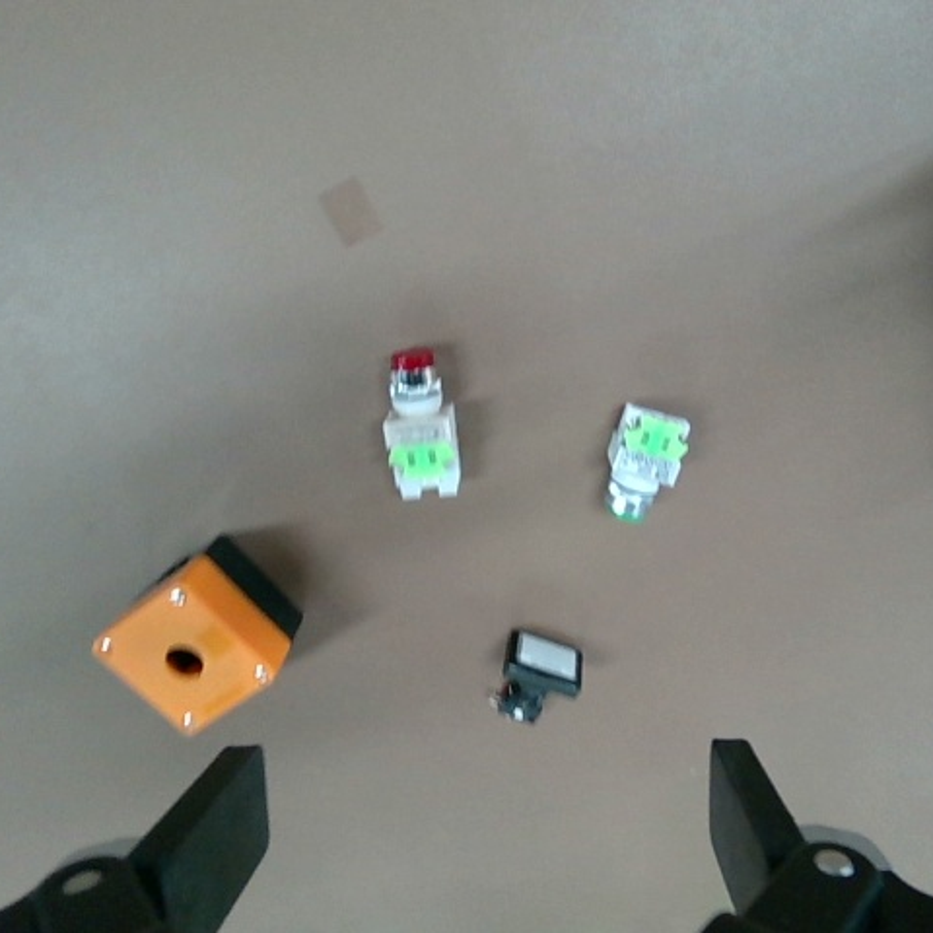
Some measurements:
Operator: Which way should you move, and how far in each direction, so you point directly at the red button? Use cm.
Robot: left by 5.6 and up by 6.2
Operator: Horizontally speaking, is the orange box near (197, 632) right of the tool tip?
Robot: No.
Operator: What's the approach-axis offset to the orange box from the fingertips? Use cm. Just the number.
Robot: 25.1
Operator: If the gripper moves 50 centimeters in the direction it points, is it still short of the red button, or not?
Robot: No.
